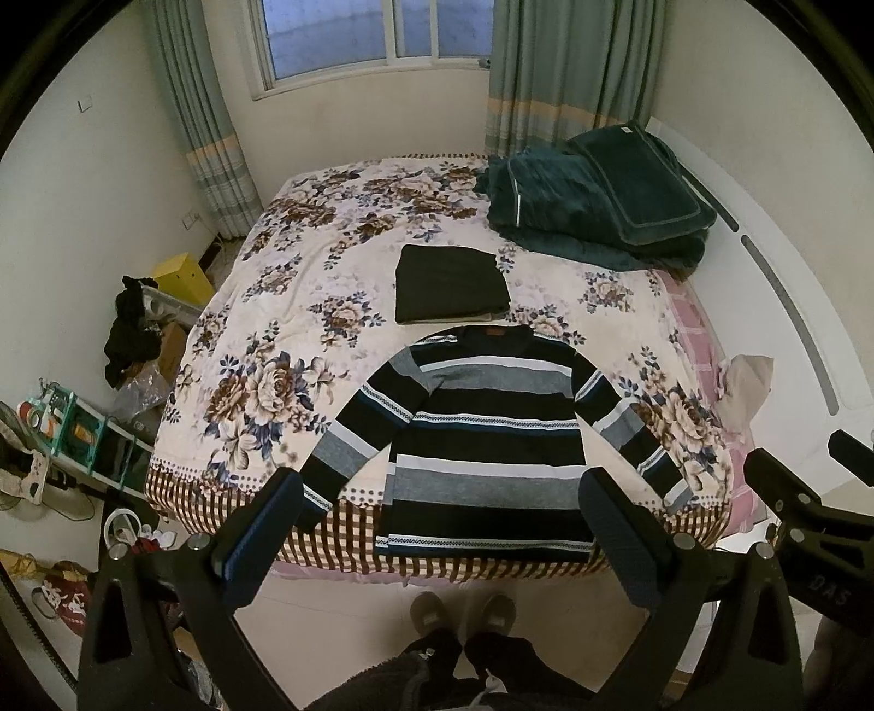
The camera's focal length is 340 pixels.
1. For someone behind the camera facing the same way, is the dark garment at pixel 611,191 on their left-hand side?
No.
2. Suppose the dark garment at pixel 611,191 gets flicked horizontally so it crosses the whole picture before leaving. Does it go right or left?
Left.
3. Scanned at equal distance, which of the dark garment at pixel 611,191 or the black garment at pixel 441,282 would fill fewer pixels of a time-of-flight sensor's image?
The black garment.
